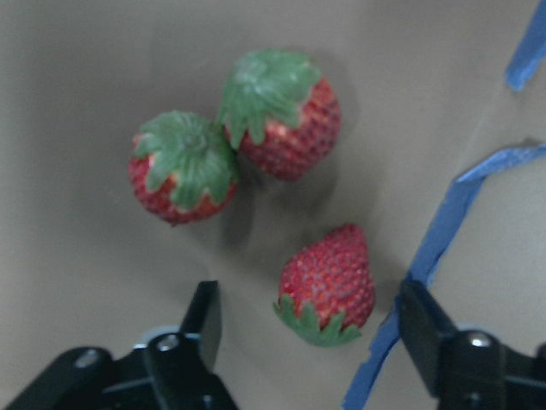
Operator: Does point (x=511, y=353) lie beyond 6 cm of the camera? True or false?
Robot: true
